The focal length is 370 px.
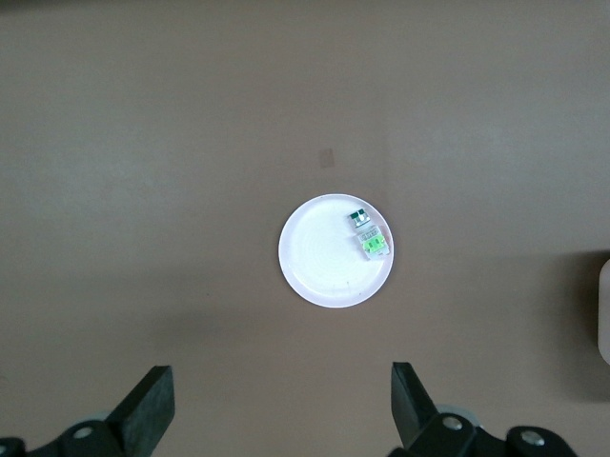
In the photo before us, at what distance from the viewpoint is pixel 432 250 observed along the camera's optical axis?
0.60 m

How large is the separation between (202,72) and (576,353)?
2.505ft

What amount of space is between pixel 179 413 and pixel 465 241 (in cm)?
56.4

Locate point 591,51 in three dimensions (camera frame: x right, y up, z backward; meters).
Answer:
(0.438, 0.280, -0.568)

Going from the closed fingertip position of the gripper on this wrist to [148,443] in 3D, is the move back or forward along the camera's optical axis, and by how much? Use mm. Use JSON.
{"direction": "back", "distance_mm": 38}

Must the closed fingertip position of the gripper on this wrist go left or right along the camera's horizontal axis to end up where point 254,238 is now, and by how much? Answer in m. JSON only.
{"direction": "left", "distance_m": 0.077}

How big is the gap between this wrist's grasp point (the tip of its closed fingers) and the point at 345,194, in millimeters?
455

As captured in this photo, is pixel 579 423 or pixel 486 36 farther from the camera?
pixel 579 423

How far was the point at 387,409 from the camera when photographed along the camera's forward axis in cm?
62.0

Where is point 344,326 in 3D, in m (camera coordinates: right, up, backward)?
(0.061, -0.155, -0.613)

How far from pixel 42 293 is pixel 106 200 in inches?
7.81

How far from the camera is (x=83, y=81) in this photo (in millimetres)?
596

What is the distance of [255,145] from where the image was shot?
595 millimetres

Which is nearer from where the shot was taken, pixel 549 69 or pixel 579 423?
pixel 549 69

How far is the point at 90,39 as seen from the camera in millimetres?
591

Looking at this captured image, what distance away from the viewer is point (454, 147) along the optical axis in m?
0.58

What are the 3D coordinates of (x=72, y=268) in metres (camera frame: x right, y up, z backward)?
(-0.398, -0.062, -0.621)

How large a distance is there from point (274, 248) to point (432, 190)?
0.886ft

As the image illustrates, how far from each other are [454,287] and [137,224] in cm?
53.2

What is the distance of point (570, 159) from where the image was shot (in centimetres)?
58.1

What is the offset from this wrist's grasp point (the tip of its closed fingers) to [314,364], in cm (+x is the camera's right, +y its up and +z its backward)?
(2.0, -15.9, -45.5)

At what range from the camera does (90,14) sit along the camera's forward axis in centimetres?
58.8

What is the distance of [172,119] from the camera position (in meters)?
0.60

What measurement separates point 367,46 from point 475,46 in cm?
16.8
